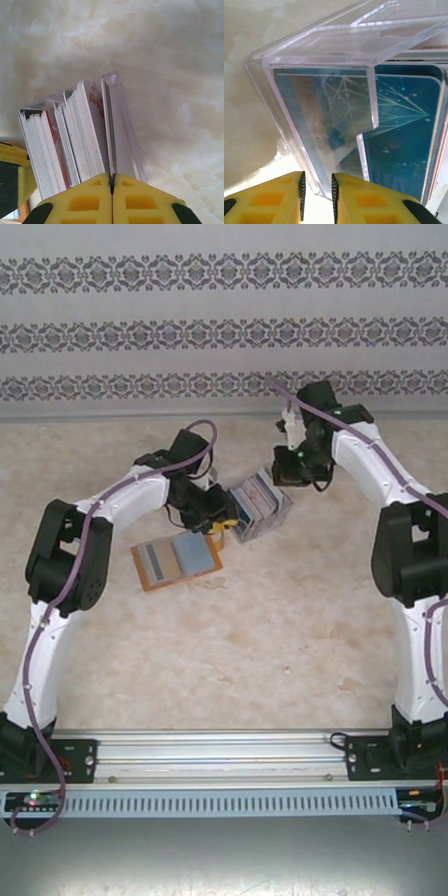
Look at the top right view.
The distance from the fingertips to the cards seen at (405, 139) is 5.2 centimeters.
